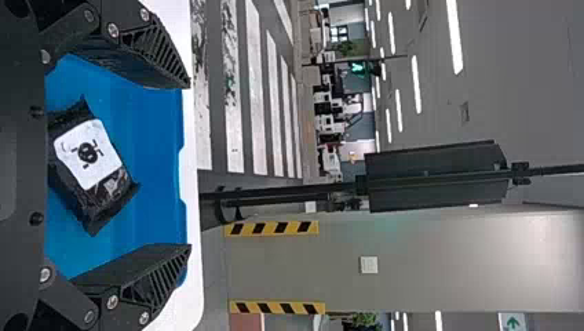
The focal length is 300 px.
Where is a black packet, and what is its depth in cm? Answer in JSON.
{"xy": [94, 185], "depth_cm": 33.7}
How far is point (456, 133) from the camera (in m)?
4.543
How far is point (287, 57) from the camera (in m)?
6.039
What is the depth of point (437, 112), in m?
5.365
